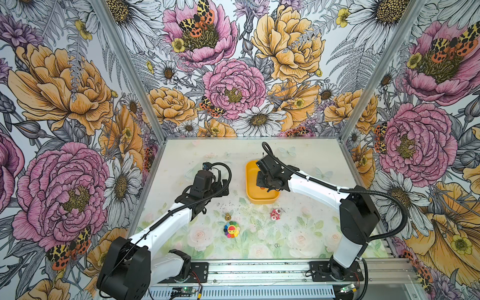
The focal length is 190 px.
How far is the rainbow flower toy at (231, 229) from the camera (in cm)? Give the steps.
Physical span: about 7.8 cm
Edge pixels: (231, 220), (231, 238)
Span in pixels = 238 - 220 = 18 px
Distance = focal length * physical span / span in pixels = 190 * 7.8 / 18 = 82.3 cm
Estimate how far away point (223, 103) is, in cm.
108.1
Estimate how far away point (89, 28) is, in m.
0.691
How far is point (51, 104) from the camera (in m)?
0.552
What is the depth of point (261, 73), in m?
0.952
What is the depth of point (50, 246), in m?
0.553
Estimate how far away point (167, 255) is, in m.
0.615
